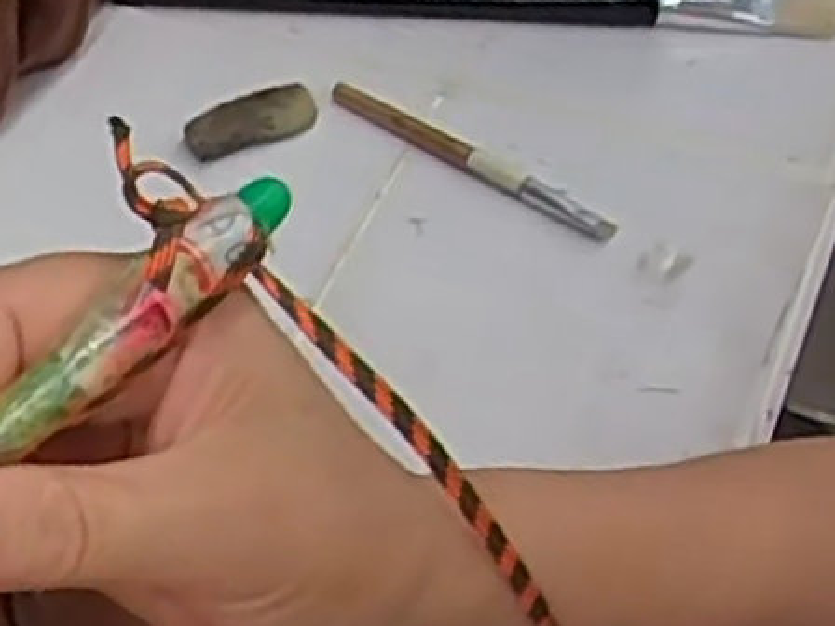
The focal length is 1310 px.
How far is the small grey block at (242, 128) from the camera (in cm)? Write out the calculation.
Edges: (183, 141), (315, 102)
Physical span ≈ 5.5 cm
Span in the image = √((315 − 183)² + (141 − 102)²) = 138 px
Distance = focal length × physical span / span in the image = 1310 × 5.5 / 138 = 52.2 cm
